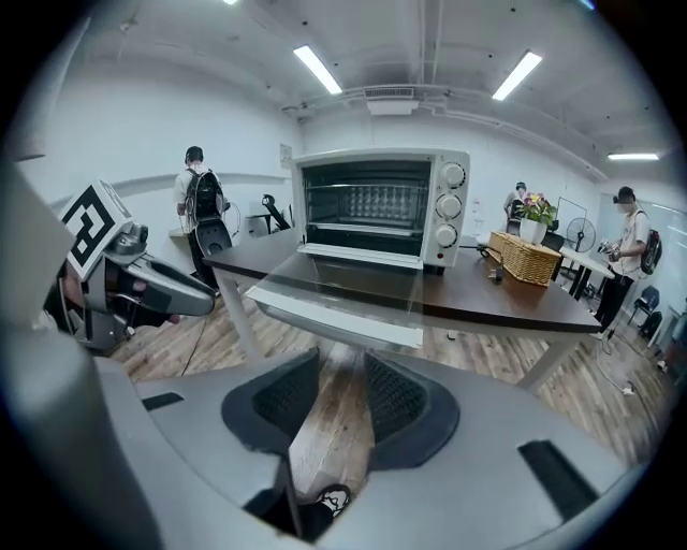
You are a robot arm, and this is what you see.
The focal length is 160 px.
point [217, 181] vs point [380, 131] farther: Point [380, 131]
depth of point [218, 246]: 129.1 centimetres
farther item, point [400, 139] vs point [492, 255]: Point [400, 139]
